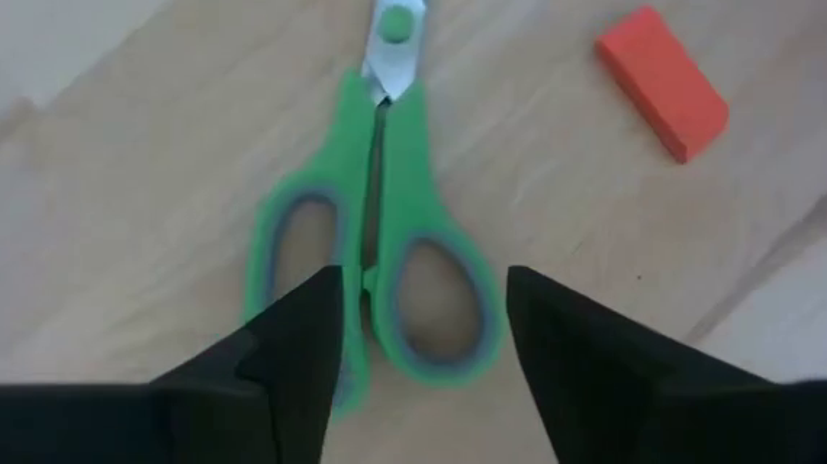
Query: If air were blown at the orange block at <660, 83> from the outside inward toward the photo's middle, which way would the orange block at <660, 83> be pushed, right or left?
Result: left
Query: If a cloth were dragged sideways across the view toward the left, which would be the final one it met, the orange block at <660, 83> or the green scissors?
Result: the green scissors
